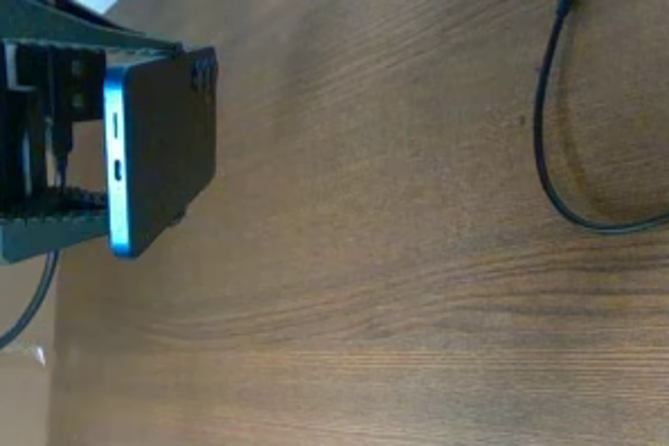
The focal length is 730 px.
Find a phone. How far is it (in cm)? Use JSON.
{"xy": [158, 91], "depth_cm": 30.1}
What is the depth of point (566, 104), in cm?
37.5
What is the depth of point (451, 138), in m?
0.43
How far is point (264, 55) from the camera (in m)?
0.61
